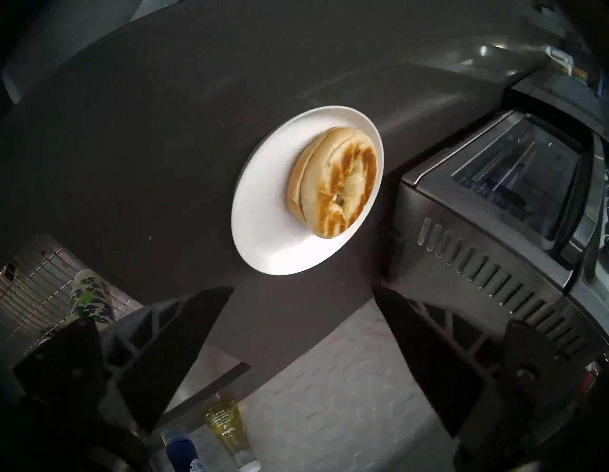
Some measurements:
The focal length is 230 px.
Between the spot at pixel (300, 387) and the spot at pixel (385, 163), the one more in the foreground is the spot at pixel (385, 163).
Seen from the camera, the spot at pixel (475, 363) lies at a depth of 54 mm.
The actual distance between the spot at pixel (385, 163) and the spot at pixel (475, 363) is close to 274 mm.
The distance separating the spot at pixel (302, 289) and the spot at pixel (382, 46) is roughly 312 mm.
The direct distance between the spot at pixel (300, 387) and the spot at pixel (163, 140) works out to 533 mm.
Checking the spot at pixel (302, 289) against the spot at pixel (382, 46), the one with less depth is the spot at pixel (382, 46).
